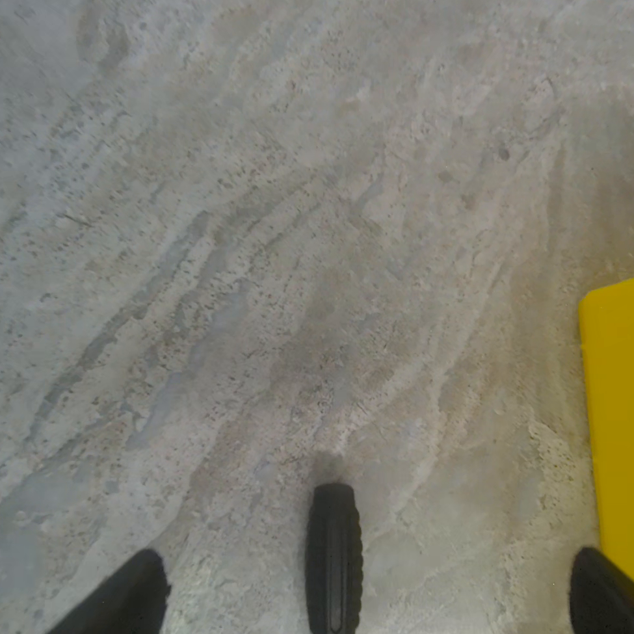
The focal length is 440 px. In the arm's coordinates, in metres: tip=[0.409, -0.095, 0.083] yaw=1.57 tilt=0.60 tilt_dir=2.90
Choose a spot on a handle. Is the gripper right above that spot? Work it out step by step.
Handle: at (333, 596)
Where the gripper would land: (337, 497)
Offset right in the picture ~ -0.002 m
Offset up in the picture ~ -0.029 m
Picture right, in the arm's axes = (cos(yaw), sin(yaw)) = (cos(1.57), sin(1.57)) = (0.001, 1.000)
Picture up, in the arm's axes = (-sin(yaw), cos(yaw)) = (-1.000, 0.001)
Move = offset right * picture right + offset up * picture up = -0.002 * (0.001, 1.000) + (-0.029) * (-1.000, 0.001) = (0.029, -0.002) m
New position = tip + move = (0.409, -0.095) + (0.029, -0.002) = (0.438, -0.097) m
Length of the move = sqrt(0.029**2 + (-0.002)**2) = 0.029 m
Lined up (within 0.02 m)? 0.029 >= 0.02, so no
